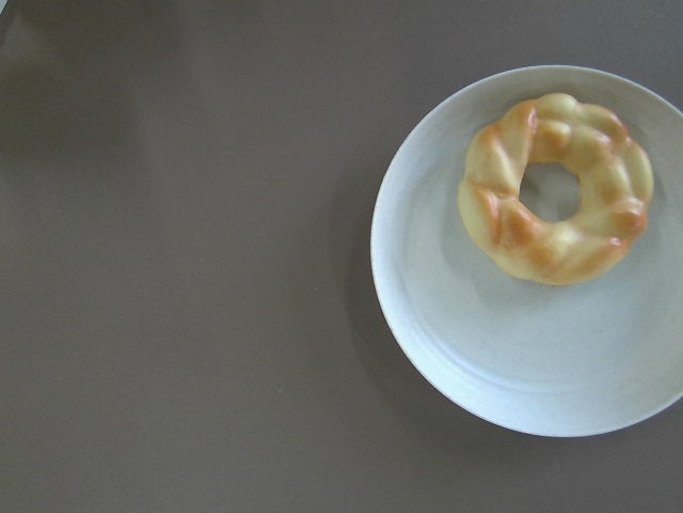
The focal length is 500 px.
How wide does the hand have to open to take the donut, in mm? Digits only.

101

